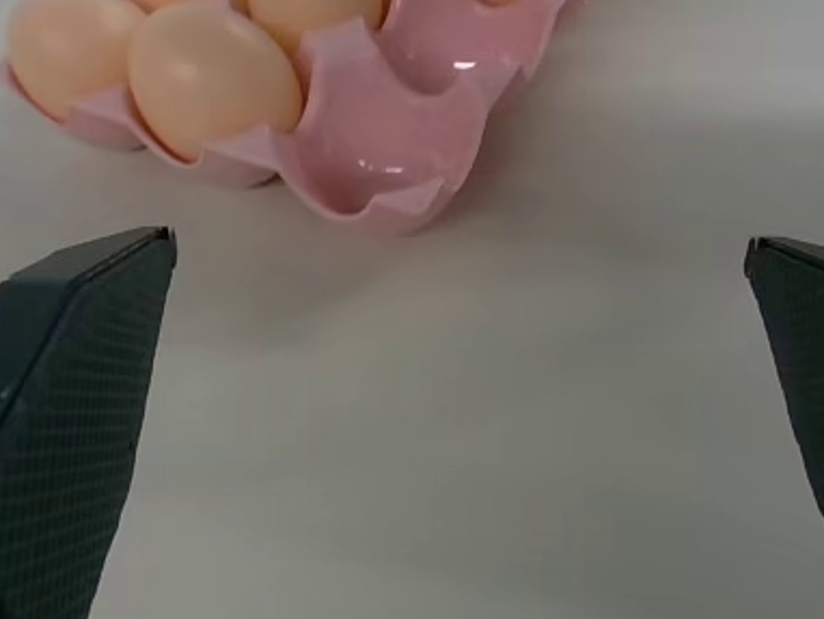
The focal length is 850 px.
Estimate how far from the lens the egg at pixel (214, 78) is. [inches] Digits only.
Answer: 7.5
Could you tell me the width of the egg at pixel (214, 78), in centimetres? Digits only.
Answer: 3.8
